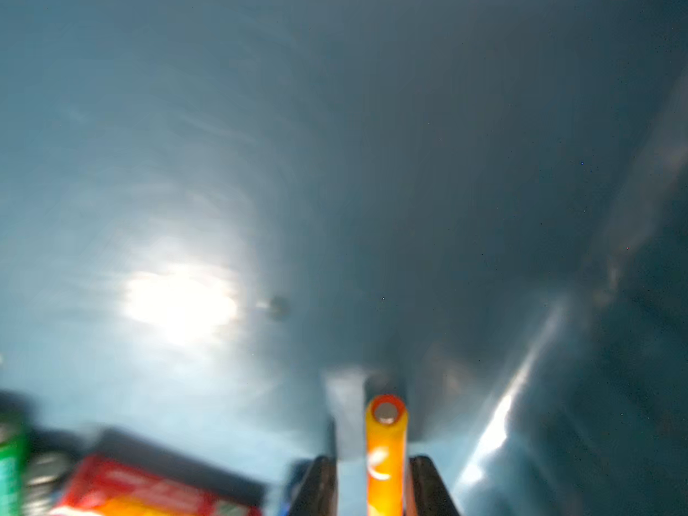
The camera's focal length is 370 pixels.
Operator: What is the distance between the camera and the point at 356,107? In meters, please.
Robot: 0.065 m or so.
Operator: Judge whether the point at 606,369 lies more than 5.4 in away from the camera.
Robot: No
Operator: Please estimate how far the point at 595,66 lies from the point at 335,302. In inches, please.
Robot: 2.5 in
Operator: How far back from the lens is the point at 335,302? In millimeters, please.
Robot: Close to 81 mm.
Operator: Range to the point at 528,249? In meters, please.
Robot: Close to 0.078 m.
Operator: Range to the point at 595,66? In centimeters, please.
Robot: Maybe 6.4 cm.
